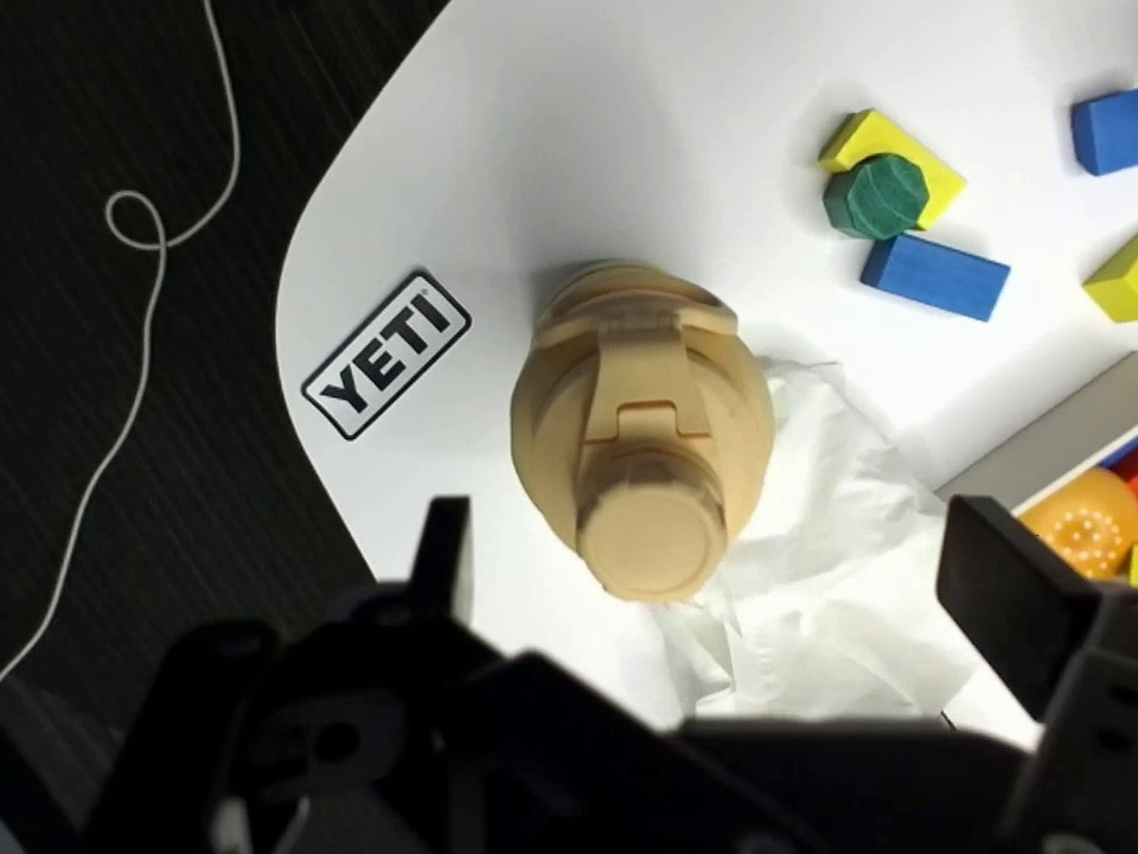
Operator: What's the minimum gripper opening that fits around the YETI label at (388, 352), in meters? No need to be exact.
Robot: Around 0.04 meters across.
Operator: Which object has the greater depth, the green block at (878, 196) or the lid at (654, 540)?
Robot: That would be the green block.
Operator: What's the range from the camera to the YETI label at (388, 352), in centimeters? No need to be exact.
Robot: Maybe 49 centimeters.
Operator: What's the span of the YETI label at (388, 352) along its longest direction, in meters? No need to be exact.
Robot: That's around 0.10 meters.
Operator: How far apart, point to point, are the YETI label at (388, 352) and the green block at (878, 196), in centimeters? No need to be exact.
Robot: I'd say 27 centimeters.
